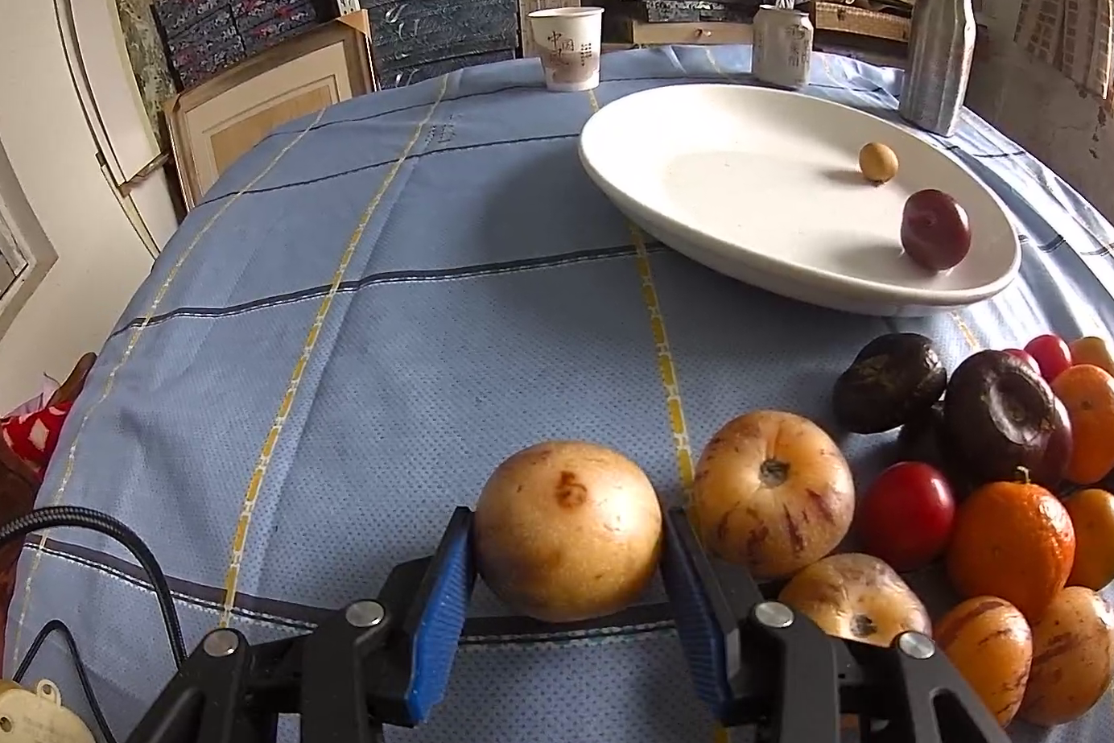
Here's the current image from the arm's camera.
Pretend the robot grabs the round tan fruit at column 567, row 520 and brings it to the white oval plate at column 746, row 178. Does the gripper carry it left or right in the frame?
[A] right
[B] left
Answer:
[A] right
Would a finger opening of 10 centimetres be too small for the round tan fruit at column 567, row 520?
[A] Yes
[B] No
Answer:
[B] No
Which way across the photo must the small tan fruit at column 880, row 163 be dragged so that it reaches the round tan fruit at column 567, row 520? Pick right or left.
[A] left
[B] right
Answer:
[A] left
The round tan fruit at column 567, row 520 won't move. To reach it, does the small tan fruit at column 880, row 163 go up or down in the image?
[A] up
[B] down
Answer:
[B] down
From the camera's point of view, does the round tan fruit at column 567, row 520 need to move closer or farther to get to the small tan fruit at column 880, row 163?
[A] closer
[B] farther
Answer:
[B] farther
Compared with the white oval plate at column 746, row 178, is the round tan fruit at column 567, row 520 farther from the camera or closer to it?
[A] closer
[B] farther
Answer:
[A] closer
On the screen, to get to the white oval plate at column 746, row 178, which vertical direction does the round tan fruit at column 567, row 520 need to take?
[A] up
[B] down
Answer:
[A] up
